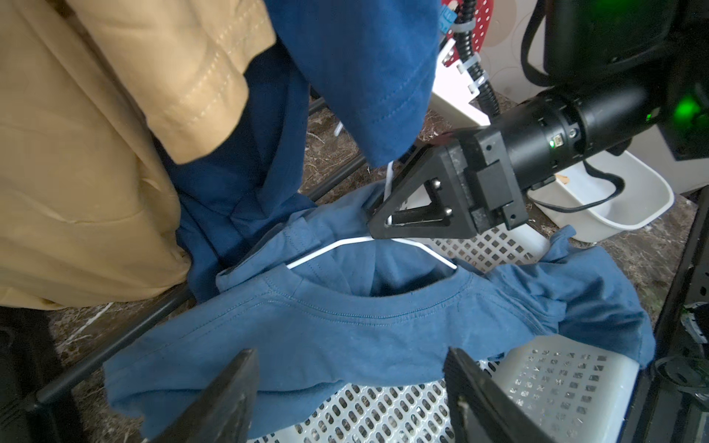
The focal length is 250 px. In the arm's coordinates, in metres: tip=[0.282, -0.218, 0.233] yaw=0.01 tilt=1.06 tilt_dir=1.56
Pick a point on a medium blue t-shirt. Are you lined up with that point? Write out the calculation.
Medium blue t-shirt: pixel (345, 326)
Going straight down, the gripper lands at: (346, 382)
Gap right in the image: about -0.002 m
Gap up in the image: about 0.038 m
Image right, in the arm's axes = (cos(yaw), sin(yaw)) = (cos(0.01), sin(0.01)) = (1.000, 0.010)
Image up, in the arm's axes = (-sin(yaw), cos(yaw)) = (-0.010, 1.000)
Move = gap right * image right + gap up * image up = -0.002 * (1.000, 0.010) + 0.038 * (-0.010, 1.000) = (-0.002, 0.038) m
Target = tip + move = (0.282, -0.218) + (-0.002, 0.038) = (0.280, -0.180) m
Length of the move = sqrt((-0.002)^2 + 0.038^2) = 0.038 m
Lined up (within 0.02 m)? 0.038 >= 0.02, so no
